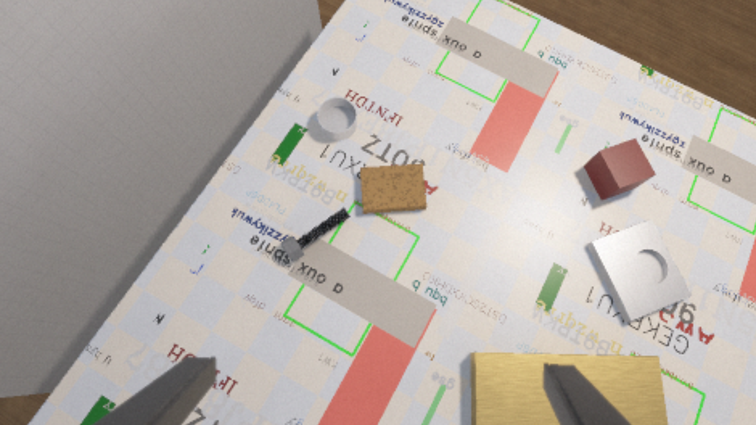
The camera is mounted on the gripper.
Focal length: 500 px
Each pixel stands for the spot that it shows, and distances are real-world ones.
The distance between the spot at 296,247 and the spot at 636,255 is 31 cm.
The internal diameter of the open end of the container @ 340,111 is 4 cm.
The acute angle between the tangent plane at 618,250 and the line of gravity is 90°.
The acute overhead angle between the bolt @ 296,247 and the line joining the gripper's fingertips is 38°.
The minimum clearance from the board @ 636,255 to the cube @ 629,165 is 3 cm.
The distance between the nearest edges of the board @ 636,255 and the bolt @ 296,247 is 22 cm.
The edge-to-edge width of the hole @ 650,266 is 3 cm.
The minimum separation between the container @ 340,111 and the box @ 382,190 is 4 cm.
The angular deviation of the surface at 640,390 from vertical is 90°.
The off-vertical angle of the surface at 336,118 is 90°.
